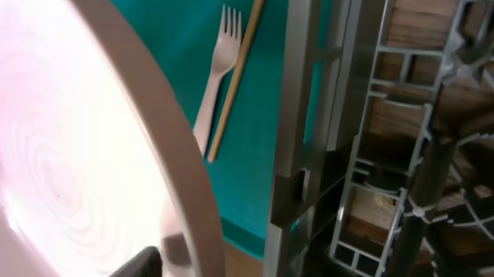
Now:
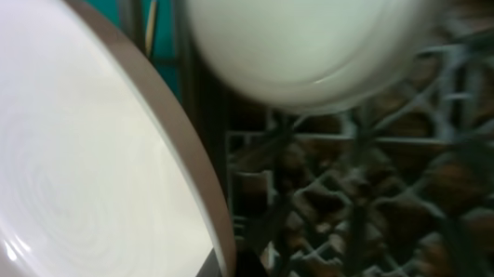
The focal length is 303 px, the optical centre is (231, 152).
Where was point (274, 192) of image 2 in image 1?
[425, 137]
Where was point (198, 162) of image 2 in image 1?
moved
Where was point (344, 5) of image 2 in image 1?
out of view
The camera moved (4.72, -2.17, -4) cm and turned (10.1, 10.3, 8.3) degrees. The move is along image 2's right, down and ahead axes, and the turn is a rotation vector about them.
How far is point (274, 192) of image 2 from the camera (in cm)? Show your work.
Match in image 1: (425, 137)
Lens distortion: small
Corrected for the turn = (425, 137) rotated by (-10.1, -10.3, -8.3) degrees = (355, 168)
Shift in x = 355 - 274 = 81 px
Pixels from centre = 355 - 231 = 124 px
Depth = (focal length * move right - pixels from centre * move ahead) / shift = (303 * 4.72 - 124 * (-4)) / 81 = (1430.16 - (-496)) / 81 = 1926.16 / 81 = 23.8 cm
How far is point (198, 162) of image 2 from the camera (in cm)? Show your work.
Match in image 1: it moved, so can't triangulate
Depth by eye: about 8.1 cm
